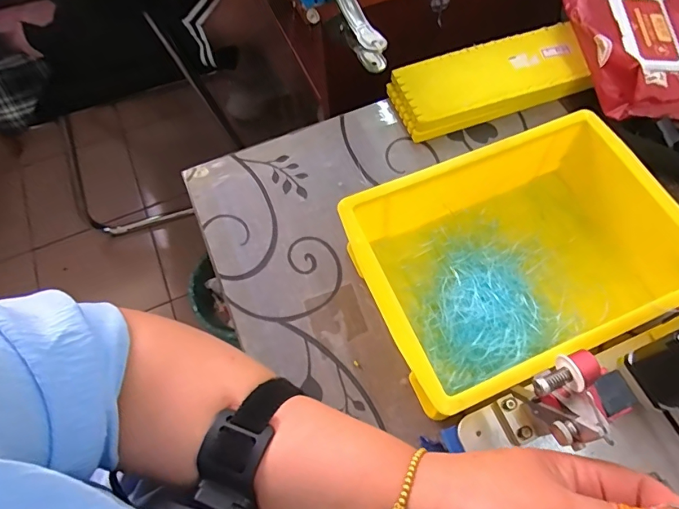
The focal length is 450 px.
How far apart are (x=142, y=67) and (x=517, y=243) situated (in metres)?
0.88

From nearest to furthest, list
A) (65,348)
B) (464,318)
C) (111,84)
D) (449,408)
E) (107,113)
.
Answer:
(65,348), (449,408), (464,318), (111,84), (107,113)

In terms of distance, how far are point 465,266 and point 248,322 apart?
0.19 m

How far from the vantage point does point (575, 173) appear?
414mm

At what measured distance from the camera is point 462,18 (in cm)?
57.6

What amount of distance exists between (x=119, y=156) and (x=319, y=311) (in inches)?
51.67

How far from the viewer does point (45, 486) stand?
177 mm

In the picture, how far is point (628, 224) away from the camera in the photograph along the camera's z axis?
0.37 meters

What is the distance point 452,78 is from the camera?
0.46m

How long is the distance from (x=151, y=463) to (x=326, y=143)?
33.1 cm

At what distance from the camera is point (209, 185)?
46.9 centimetres

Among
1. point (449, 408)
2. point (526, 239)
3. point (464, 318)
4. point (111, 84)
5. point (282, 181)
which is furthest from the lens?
point (111, 84)

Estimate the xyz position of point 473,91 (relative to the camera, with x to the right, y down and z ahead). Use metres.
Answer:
(0.137, -0.166, 0.456)

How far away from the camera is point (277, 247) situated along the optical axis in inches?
16.71

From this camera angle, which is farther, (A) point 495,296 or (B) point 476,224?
(B) point 476,224

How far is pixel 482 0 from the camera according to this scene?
1.849 feet

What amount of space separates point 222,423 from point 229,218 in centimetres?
23.0

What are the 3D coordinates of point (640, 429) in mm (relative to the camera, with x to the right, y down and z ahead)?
(216, 125, 308)

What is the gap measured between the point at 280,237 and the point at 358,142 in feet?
0.43

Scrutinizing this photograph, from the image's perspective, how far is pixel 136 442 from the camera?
0.913ft

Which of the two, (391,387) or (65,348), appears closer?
(65,348)

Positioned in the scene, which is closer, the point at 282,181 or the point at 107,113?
the point at 282,181

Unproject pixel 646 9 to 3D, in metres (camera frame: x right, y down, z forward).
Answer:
(0.317, -0.252, 0.453)
